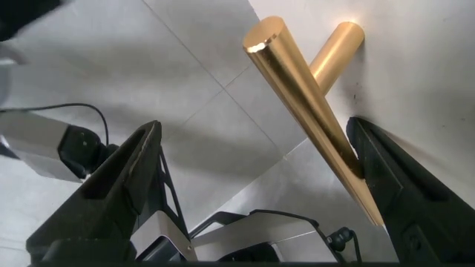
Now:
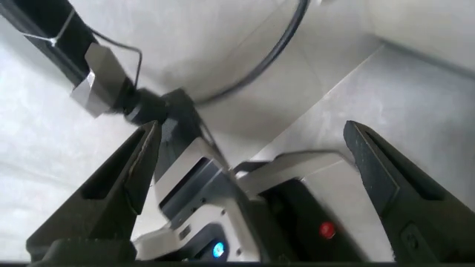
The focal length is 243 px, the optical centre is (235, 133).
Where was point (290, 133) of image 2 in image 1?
[278, 171]
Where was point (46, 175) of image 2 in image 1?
[27, 213]
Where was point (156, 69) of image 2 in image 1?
[137, 114]
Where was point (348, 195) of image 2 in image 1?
out of view
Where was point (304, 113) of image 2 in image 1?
[293, 151]
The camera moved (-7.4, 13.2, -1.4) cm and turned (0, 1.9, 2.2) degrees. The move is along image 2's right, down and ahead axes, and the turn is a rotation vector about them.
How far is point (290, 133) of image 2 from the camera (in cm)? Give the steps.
Same point in image 1: (278, 171)
Lens distortion: small
Without the rotation = (278, 171) rotated by (0, -1.9, -2.2) degrees = (271, 169)
Shift in y = 169 - 133 = 36 px
Pixels from centre = 169 - 133 = 36 px
Depth = (focal length * move down - pixels from centre * move ahead) / shift = (243 * 13.2 - 36 * (-1.4)) / 36 = (3207.6 - (-50.4)) / 36 = 3258 / 36 = 90.5 cm
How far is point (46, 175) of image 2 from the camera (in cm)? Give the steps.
Same point in image 1: (27, 213)
Lens distortion: small
Without the rotation = (27, 213) rotated by (0, -1.9, -2.2) degrees = (16, 224)
Shift in y = 224 - 175 = 49 px
Pixels from centre = 224 - 133 = 91 px
Depth = (focal length * move down - pixels from centre * move ahead) / shift = (243 * 13.2 - 91 * (-1.4)) / 49 = (3207.6 - (-127.4)) / 49 = 3335 / 49 = 68.1 cm
